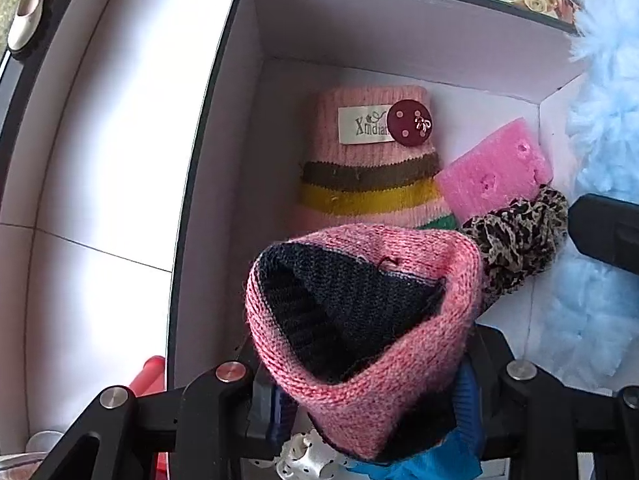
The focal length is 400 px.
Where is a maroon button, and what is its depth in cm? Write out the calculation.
Location: (411, 122)
Edge pixels: (409, 98), (409, 147)
Span in pixels = 147 - 98 = 49 px
Actual span: about 2.9 cm
Distance from the camera = focal length * actual span / span in pixels = 400 * 2.9 / 49 = 23.7 cm
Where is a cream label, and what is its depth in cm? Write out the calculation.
Location: (363, 126)
Edge pixels: (338, 126), (385, 123)
Span in pixels = sqrt((385 - 338)^2 + (126 - 123)^2) = 47 px
Actual span: about 2.8 cm
Distance from the camera = focal length * actual span / span in pixels = 400 * 2.8 / 47 = 23.8 cm
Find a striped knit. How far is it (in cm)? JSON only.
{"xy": [369, 167], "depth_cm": 23.4}
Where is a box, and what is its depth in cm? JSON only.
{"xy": [228, 89], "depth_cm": 17.5}
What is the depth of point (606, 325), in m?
0.10
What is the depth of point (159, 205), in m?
0.75
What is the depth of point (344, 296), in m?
0.09
